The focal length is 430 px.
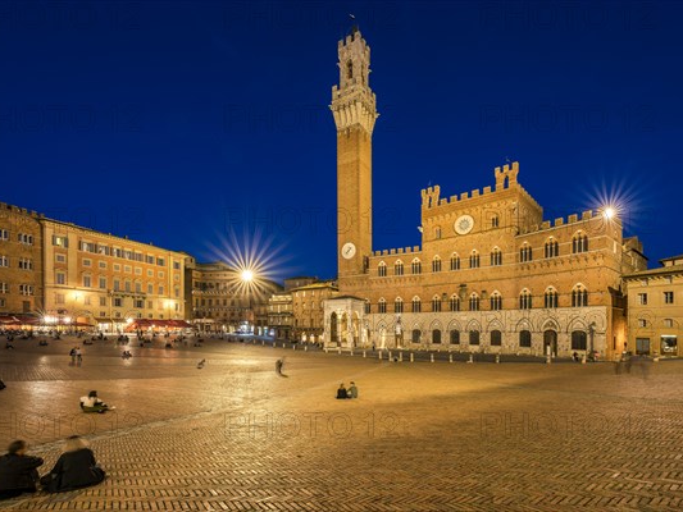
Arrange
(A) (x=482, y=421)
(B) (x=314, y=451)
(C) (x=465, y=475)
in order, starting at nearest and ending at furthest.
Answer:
1. (C) (x=465, y=475)
2. (B) (x=314, y=451)
3. (A) (x=482, y=421)

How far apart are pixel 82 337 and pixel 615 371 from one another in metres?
52.7

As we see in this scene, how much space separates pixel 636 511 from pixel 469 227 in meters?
44.3

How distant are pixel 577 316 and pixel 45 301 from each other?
213 feet

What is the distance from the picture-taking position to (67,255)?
61903 millimetres

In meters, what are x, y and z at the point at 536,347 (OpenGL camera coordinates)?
(19.64, -9.21, -42.70)

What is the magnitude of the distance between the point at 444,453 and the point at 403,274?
1794 inches

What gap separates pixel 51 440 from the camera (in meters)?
11.6

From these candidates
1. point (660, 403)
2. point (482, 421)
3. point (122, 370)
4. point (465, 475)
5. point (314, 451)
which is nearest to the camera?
point (465, 475)

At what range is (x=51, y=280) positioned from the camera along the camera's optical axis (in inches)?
2339

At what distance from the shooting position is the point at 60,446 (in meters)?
11.1

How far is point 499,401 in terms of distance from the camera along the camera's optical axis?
665 inches

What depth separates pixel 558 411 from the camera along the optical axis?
14.6 meters

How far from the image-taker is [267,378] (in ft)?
79.8

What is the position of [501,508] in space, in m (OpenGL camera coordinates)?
(2.65, -4.18, -7.03)

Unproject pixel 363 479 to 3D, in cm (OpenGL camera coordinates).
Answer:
(44, -441, -844)

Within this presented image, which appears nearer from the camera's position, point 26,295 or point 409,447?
point 409,447

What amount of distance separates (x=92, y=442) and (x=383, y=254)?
48150 millimetres

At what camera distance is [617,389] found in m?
19.3

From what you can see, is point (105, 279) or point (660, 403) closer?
point (660, 403)

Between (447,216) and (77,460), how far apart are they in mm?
47718

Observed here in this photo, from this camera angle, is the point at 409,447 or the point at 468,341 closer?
the point at 409,447

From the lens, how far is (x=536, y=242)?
43940mm
